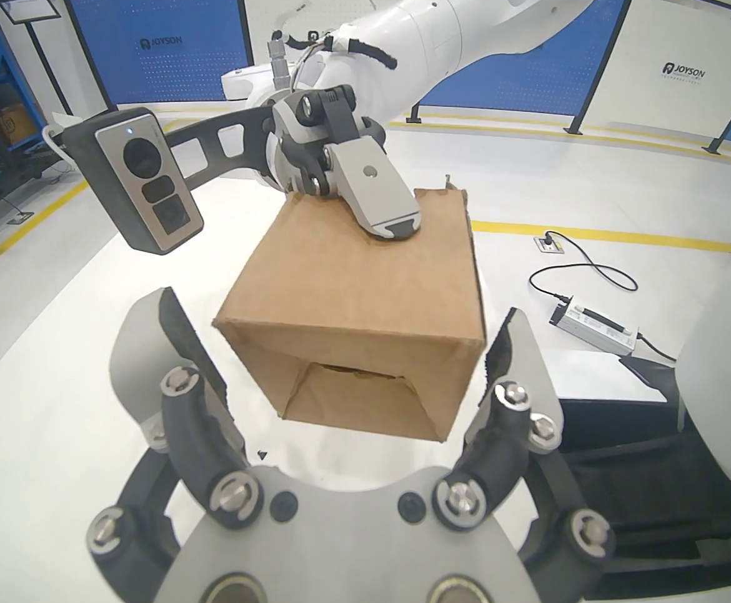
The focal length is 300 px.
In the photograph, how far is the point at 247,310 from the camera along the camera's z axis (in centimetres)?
9.0

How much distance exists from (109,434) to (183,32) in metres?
3.340

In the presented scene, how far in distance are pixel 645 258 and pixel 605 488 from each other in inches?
57.83

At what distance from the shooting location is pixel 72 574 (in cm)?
18.7

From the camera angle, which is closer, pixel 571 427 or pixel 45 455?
pixel 45 455

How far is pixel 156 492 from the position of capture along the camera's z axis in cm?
6.9

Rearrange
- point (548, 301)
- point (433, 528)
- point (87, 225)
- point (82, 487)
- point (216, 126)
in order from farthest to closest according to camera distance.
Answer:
point (87, 225)
point (548, 301)
point (82, 487)
point (216, 126)
point (433, 528)

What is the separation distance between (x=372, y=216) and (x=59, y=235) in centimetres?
214.0

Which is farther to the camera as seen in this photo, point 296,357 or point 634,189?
point 634,189

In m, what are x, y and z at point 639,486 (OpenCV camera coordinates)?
(0.489, 0.329, 0.513)

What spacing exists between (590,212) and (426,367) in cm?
219.4

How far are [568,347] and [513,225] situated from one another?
2.613 ft

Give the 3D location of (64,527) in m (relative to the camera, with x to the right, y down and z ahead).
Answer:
(-0.242, 0.183, 0.206)

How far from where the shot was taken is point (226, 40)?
7.530 feet

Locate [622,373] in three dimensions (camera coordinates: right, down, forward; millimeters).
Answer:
(560, 156, 648)

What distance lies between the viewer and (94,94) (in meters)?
2.504

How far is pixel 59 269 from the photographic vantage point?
49.88 inches

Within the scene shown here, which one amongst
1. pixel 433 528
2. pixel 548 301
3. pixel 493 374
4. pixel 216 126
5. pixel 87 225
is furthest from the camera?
pixel 87 225

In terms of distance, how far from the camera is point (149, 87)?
8.442ft

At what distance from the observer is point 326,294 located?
0.301ft

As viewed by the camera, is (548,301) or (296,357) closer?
(296,357)

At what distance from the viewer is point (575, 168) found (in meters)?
2.168

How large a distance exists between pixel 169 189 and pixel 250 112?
0.270 ft
